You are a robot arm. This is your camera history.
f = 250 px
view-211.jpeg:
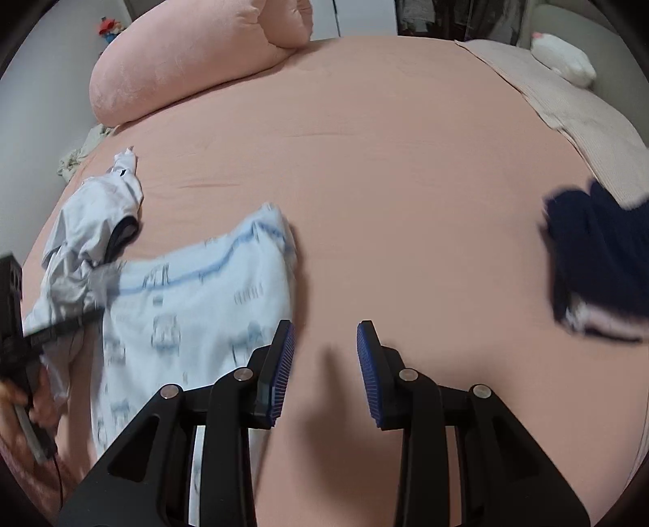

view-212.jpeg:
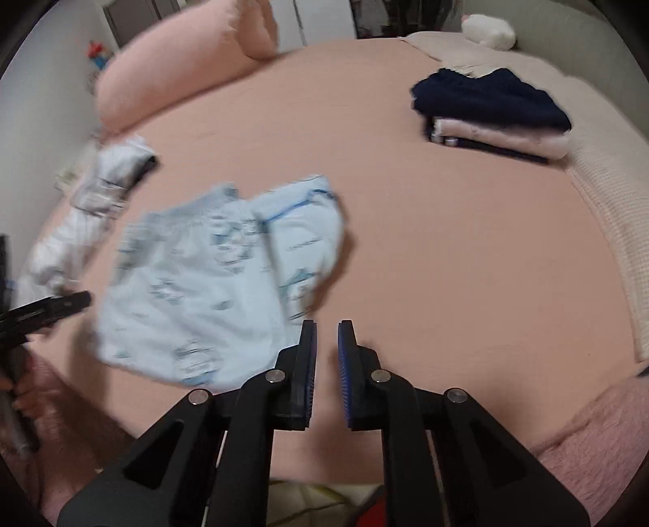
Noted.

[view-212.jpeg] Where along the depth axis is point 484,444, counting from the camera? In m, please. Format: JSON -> {"result_m": 0.048}
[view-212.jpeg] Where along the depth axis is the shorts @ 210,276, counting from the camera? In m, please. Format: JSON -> {"result_m": 0.172}
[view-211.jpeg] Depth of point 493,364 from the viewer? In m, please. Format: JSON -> {"result_m": 0.131}
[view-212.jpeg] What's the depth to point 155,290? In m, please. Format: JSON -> {"result_m": 0.177}
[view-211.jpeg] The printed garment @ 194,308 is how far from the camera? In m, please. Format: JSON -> {"result_m": 0.185}
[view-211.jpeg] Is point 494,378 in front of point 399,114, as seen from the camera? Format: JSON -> {"result": true}
